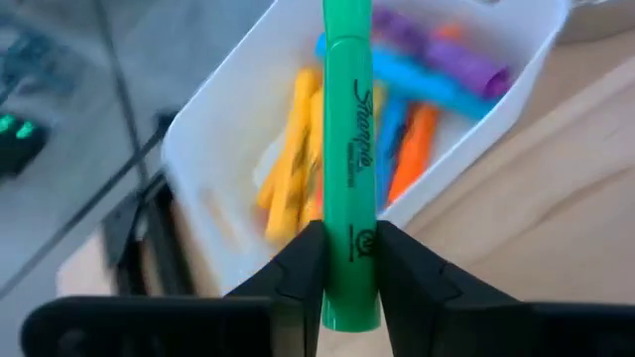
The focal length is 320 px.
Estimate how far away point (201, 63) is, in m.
1.712
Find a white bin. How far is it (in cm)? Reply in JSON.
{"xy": [213, 149], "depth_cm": 22.6}
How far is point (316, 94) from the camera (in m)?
0.232
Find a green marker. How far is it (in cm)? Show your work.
Pixel: (347, 149)
Endpoints: (323, 166), (374, 166)
Size in pixels = 374 - 323 = 51 px
Actual size: about 1.6 cm
Depth = focal length * actual size / size in pixels = 320 * 1.6 / 51 = 10.0 cm
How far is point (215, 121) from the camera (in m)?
0.221
